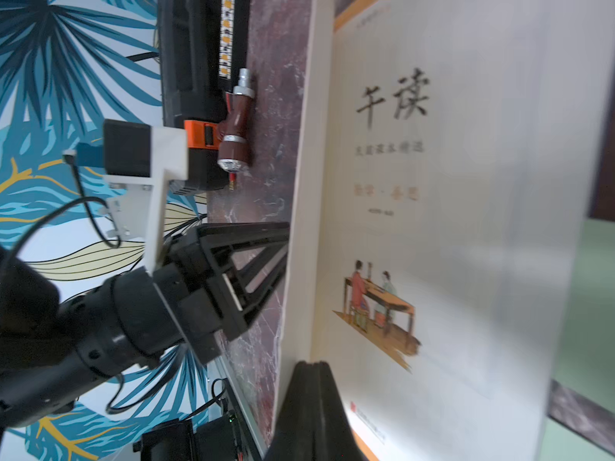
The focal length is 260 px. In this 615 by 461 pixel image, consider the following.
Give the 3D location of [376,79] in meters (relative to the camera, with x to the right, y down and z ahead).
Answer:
(0.039, -0.079, 0.143)

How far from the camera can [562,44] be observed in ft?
0.260

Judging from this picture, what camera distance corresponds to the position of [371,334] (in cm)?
15.8

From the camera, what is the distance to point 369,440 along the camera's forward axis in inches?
6.53

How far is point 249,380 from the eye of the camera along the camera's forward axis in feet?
1.320

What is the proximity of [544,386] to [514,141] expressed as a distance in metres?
0.082

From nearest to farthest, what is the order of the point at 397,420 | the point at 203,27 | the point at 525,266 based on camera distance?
the point at 525,266 → the point at 397,420 → the point at 203,27

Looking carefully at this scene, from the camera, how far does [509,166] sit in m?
0.093

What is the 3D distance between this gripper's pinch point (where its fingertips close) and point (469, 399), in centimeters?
7.4

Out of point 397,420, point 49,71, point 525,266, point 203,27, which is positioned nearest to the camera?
point 525,266

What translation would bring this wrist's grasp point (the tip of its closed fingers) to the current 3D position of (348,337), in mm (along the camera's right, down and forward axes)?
(26, 19, 81)

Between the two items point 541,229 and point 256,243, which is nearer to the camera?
point 541,229

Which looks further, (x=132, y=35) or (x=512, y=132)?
(x=132, y=35)

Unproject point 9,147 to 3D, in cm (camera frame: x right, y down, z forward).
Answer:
(-54.5, -14.1, 47.8)

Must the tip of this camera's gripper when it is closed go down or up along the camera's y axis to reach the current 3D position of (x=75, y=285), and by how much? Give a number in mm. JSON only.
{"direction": "down", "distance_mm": 58}

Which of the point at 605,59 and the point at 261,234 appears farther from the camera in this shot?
the point at 261,234

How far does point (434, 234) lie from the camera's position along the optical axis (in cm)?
12.0

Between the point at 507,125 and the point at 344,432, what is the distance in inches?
4.22

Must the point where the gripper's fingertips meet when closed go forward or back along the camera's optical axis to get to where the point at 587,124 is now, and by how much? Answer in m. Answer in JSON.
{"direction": "back", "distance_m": 0.020}

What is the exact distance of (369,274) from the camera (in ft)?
0.518

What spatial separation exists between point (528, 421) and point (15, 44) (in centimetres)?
80.4

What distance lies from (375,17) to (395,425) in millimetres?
214

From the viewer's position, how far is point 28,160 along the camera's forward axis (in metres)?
0.492

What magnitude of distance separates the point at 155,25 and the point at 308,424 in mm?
763

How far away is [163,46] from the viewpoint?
478 mm

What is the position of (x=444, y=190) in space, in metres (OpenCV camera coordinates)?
(0.061, -0.017, 0.114)

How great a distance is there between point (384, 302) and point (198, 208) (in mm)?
611
